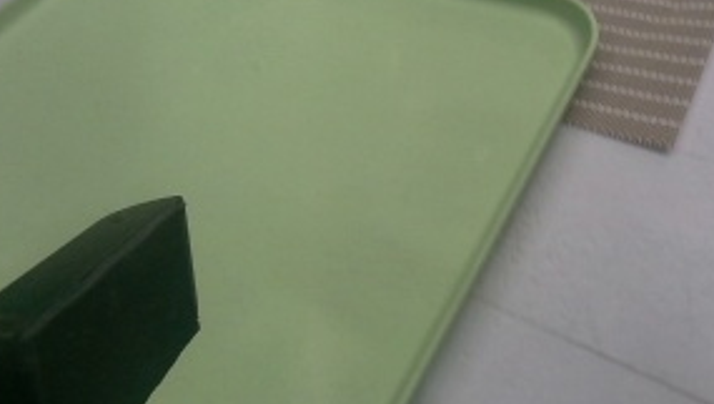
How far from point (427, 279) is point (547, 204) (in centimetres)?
5.7

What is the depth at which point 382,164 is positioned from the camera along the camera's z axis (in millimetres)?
243

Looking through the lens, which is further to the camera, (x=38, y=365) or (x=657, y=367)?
(x=657, y=367)

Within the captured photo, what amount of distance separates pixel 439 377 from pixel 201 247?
0.391 ft

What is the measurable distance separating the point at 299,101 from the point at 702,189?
0.187 m

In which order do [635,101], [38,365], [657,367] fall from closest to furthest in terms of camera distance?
[38,365], [657,367], [635,101]

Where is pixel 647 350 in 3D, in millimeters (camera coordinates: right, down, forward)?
(97, 50, 175)

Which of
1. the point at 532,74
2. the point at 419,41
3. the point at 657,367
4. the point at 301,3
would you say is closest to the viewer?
the point at 657,367

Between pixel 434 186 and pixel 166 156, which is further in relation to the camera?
pixel 166 156

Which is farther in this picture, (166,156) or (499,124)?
(166,156)

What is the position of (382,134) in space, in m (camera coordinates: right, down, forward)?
(0.012, -0.031, 0.252)

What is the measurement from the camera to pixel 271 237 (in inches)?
9.40

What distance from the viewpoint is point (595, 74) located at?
0.780 ft

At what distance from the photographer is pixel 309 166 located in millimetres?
254

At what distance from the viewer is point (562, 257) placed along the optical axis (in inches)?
7.85

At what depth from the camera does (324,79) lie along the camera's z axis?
28.2cm

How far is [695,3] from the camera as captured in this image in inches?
9.58

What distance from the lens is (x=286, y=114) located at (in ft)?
0.903

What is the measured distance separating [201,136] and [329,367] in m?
0.142

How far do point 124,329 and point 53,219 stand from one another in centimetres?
23.8

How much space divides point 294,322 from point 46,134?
19.9cm

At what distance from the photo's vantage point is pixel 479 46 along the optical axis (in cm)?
26.3

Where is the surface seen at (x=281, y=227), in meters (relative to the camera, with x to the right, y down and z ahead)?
(-0.032, 0.011, 0.240)
